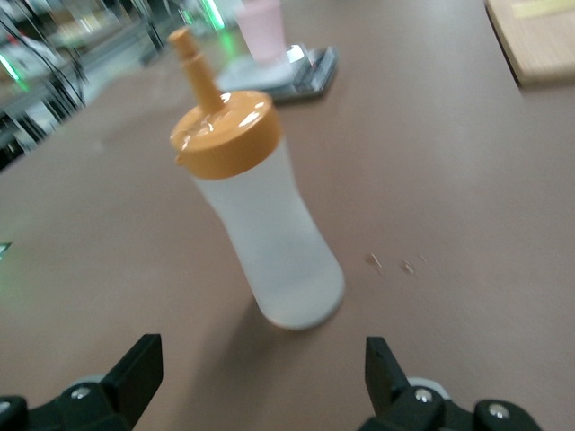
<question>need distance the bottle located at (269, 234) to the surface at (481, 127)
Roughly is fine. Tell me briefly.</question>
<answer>Around 0.31 m.</answer>
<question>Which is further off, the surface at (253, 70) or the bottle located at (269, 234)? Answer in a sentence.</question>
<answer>My answer is the surface at (253, 70).</answer>
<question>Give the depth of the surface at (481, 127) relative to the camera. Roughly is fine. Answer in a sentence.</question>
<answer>The surface at (481, 127) sits about 0.37 m away.</answer>
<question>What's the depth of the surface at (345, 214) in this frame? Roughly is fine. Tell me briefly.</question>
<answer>Looks like 0.33 m.</answer>
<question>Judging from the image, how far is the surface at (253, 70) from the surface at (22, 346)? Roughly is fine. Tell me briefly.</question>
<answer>0.48 m or so.</answer>
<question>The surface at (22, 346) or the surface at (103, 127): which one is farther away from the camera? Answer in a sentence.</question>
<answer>The surface at (103, 127) is farther.</answer>
